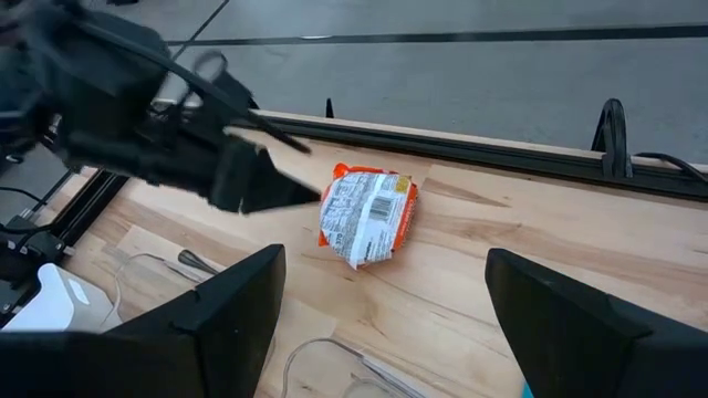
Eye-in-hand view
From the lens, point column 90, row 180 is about 27 inches away.
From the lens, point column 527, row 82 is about 65 inches away.
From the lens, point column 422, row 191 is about 17 inches away.
